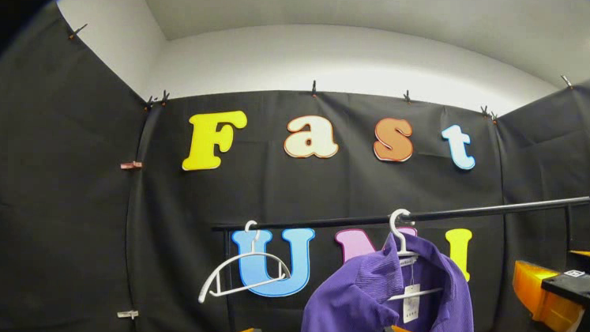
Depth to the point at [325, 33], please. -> 174.9 cm
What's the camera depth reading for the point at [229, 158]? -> 110.2 cm
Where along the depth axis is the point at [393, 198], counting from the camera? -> 103.7 cm
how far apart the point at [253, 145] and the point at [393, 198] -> 67.2 cm
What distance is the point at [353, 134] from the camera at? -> 115.6 cm
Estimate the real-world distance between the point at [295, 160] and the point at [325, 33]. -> 136.3 cm
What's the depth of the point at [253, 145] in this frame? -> 112.5 cm
